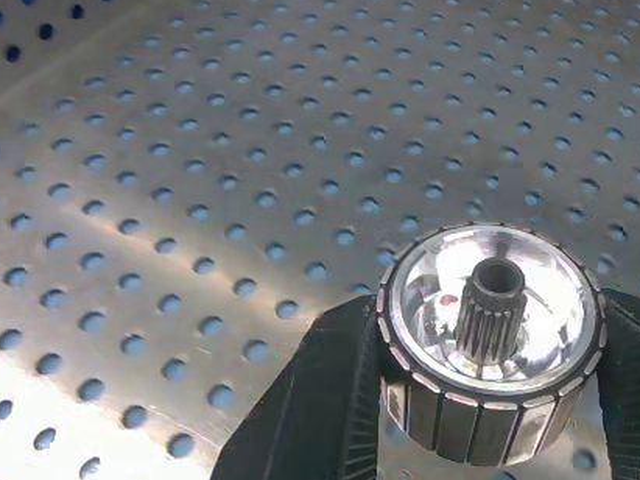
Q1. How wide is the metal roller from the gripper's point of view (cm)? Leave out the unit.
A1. 3.2

